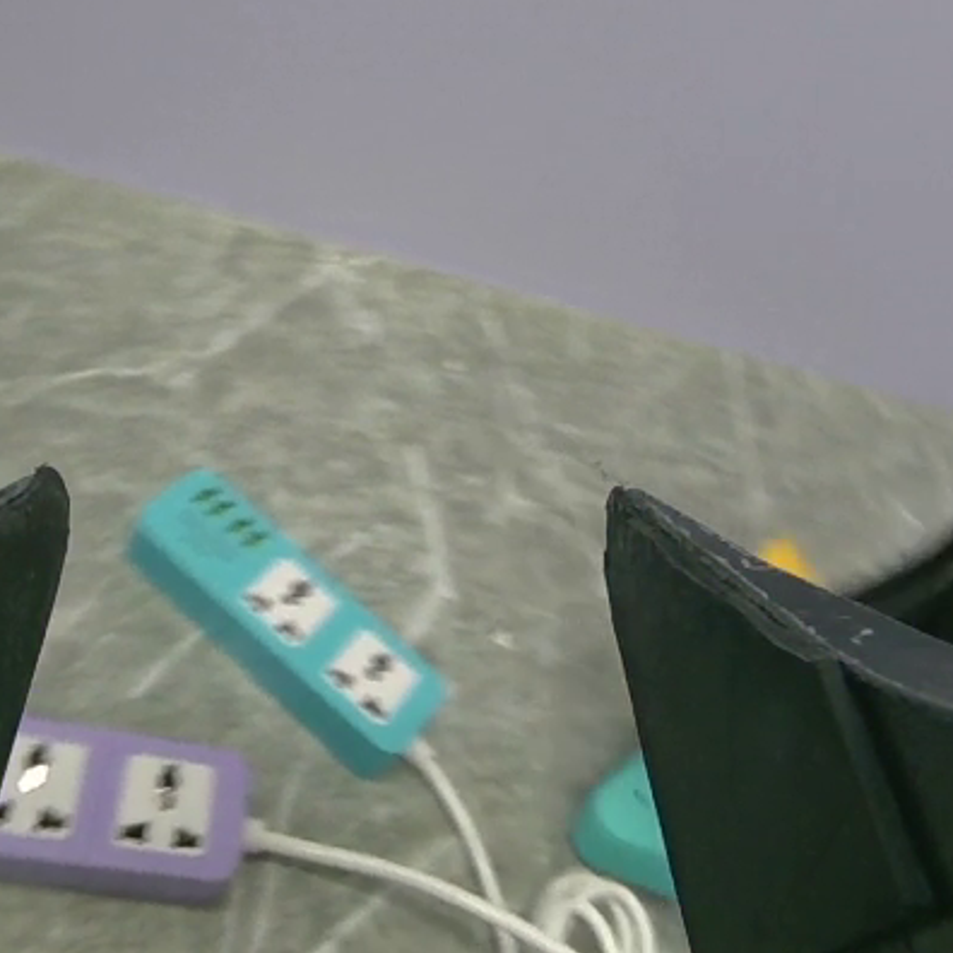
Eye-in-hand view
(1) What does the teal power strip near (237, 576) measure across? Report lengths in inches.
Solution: ~2.2 in
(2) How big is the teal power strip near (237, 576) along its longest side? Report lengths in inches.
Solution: ~6.2 in
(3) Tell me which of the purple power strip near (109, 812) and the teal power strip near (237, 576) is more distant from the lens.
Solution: the teal power strip
